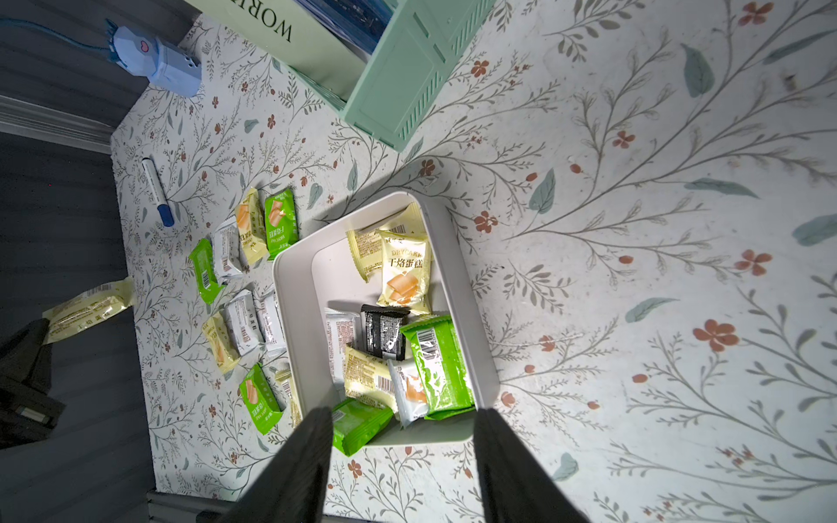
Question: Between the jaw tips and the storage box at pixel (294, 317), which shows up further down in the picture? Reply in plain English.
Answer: The jaw tips are further down in the picture.

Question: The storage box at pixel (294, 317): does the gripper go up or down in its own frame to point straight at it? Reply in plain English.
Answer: For pointing at the storage box at pixel (294, 317), the required vertical shift in the tool frame is down.

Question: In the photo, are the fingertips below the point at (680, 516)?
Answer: No.

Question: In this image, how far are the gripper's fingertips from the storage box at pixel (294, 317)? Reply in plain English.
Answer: The fingertips are 25.6 centimeters from the storage box at pixel (294, 317).

